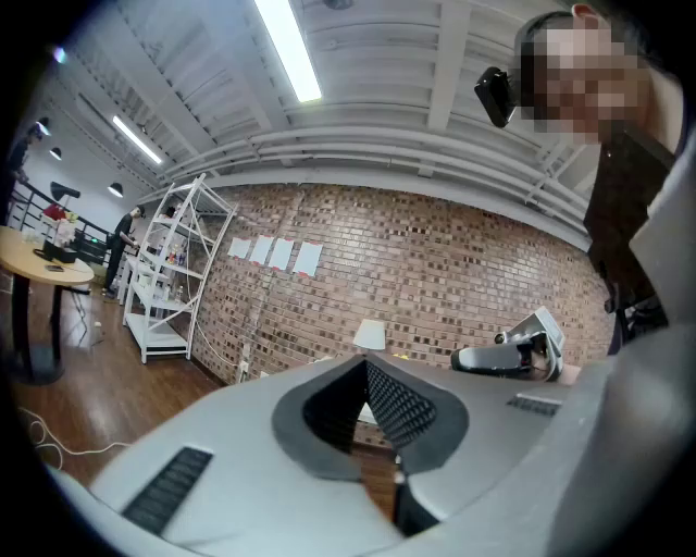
1. Need the closer of the surface at (332, 217) and the surface at (458, 341) to the camera.
The surface at (458, 341).
2. How far away from the viewer does the surface at (249, 378) sit?
45 in.
3. closer one? the surface at (294, 249) / the surface at (404, 412)
The surface at (404, 412).
4. Can you tell how far the surface at (347, 257) is from the camera?
54 in.
5. How far away from the viewer does the surface at (508, 322) sit?
42 in.
6. How far would I have to move to get from the surface at (347, 257) to the surface at (458, 341) in a straight line?
44 in.
